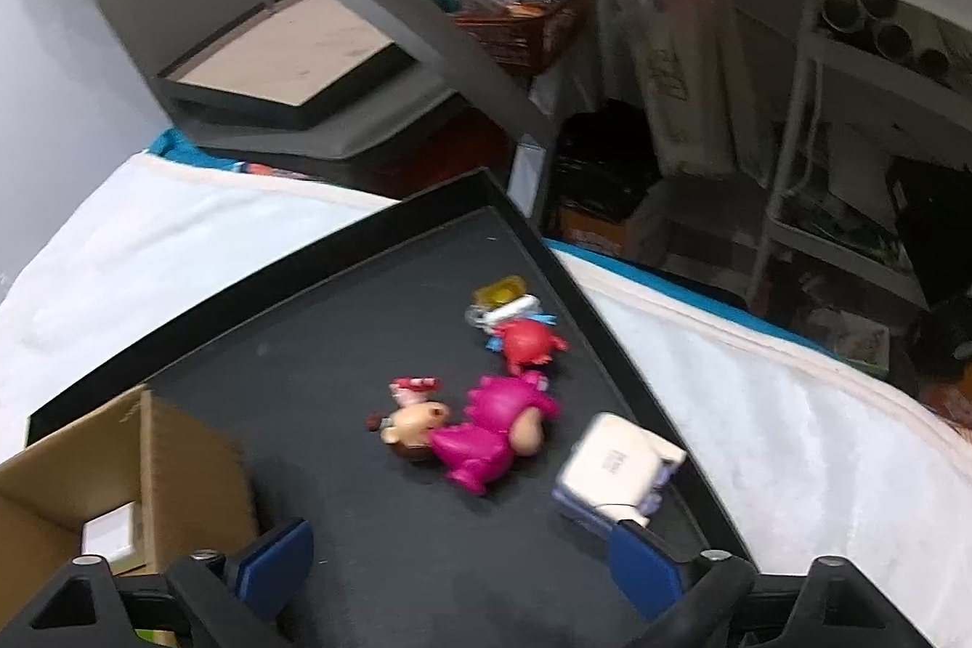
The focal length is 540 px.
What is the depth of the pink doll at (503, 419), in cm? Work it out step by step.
Actual size ~ 6.4 cm
Edges: (448, 476), (544, 378)
Apparent size = sqrt((544 - 448)**2 + (476 - 378)**2) = 137 px
Depth = focal length * actual size / apparent size = 540 * 6.4 / 137 = 25.2 cm
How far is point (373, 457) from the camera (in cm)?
28.3
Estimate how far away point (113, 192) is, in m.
0.56
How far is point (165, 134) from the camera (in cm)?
59.7
